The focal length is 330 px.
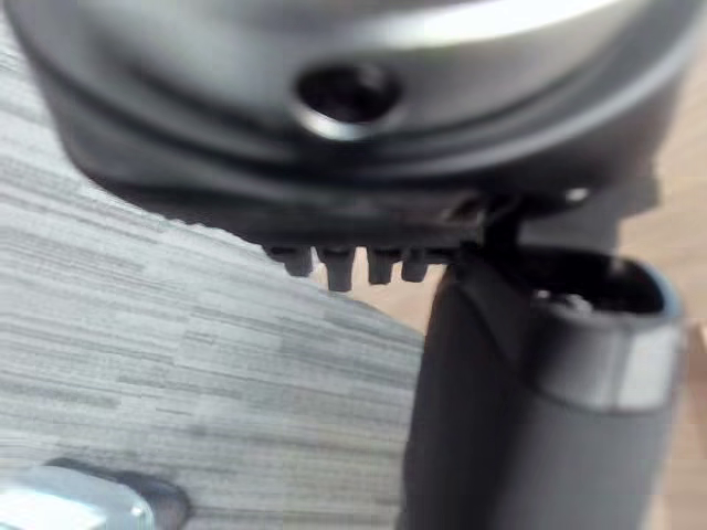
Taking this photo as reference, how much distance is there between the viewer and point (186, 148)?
0.150ft

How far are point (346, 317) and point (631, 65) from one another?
62.4 centimetres

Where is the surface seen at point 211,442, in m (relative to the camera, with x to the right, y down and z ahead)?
(-0.229, 0.229, 0.488)

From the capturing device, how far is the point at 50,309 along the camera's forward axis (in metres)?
0.445

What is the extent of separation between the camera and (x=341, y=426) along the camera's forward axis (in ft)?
1.919

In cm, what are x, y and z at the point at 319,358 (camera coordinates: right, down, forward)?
(-8.8, 13.3, 60.7)

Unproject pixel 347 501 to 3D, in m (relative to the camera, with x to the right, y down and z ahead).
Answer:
(-0.033, 0.356, 0.548)

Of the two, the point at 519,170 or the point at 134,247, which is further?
the point at 134,247

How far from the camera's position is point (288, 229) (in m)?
0.065

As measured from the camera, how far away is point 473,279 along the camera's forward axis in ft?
0.200

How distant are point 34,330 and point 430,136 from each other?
1.950 ft

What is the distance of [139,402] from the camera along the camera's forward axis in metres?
0.463

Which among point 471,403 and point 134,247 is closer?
point 471,403

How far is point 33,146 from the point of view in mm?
488

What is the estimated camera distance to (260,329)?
22.58 inches

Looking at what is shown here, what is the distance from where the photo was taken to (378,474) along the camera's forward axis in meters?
0.586

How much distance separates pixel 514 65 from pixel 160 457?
22.59 inches

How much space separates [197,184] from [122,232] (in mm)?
594

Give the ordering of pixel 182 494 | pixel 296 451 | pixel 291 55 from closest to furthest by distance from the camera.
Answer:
pixel 291 55 → pixel 182 494 → pixel 296 451

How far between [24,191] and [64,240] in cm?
8.9

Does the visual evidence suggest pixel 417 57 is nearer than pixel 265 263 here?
Yes

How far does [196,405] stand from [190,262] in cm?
23.1

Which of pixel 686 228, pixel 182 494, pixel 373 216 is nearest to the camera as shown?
pixel 373 216
